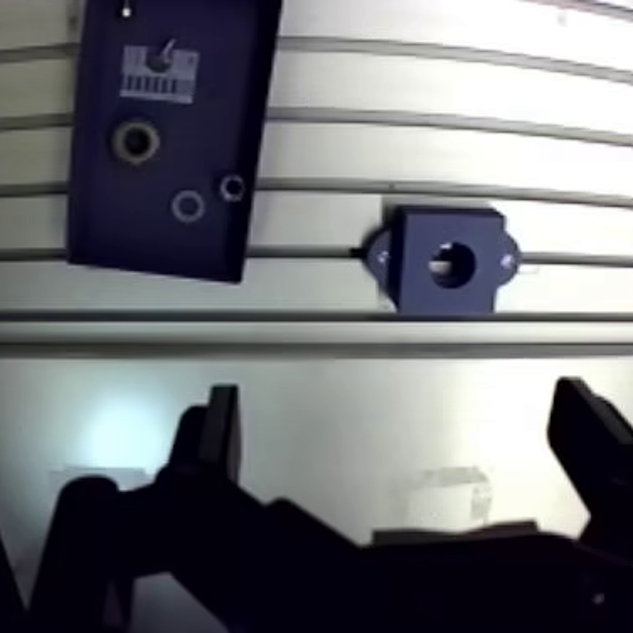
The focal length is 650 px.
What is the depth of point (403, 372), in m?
0.502
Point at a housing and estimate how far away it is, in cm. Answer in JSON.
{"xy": [416, 273], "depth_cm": 45.1}
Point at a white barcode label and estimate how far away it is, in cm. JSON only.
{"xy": [159, 76], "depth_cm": 40.6}
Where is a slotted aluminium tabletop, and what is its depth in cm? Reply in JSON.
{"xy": [617, 219], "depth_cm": 46.4}
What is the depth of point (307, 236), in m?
0.463
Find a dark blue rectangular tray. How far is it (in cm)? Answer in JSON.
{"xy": [122, 228], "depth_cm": 44.8}
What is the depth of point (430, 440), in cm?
52.9
